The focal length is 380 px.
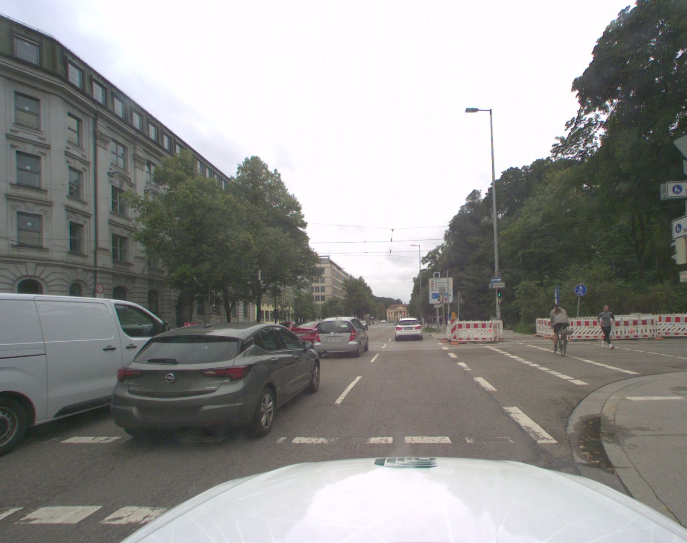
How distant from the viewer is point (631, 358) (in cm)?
1065

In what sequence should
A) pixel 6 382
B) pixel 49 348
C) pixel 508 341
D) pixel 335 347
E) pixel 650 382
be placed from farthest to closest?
pixel 508 341 > pixel 335 347 > pixel 650 382 > pixel 49 348 > pixel 6 382

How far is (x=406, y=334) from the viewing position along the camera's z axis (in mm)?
22650

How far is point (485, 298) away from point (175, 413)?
124ft

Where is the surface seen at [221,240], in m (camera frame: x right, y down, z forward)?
(-8.64, -2.11, 29.87)

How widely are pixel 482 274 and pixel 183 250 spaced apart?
93.4 feet

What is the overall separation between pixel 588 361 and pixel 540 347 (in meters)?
4.81

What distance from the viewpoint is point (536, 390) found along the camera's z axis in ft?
22.2

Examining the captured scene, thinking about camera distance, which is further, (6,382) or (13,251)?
(13,251)

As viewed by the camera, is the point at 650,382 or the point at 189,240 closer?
the point at 650,382

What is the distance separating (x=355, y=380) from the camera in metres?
8.87

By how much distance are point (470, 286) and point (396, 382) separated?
33059 mm

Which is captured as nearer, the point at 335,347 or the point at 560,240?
the point at 335,347

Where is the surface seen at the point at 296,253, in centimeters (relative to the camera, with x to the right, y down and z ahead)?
(-488, -180, 4396)

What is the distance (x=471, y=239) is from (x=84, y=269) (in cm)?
3711

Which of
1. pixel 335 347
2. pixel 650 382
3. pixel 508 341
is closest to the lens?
pixel 650 382

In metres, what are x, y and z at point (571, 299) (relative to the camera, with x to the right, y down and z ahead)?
(15.67, 1.79, 23.76)

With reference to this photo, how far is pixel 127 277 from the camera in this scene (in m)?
37.8

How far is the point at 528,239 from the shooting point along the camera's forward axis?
109 ft

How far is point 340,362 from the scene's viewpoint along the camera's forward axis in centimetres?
1294

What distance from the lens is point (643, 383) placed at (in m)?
6.97

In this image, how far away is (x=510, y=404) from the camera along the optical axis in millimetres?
5807

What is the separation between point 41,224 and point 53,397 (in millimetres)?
31748
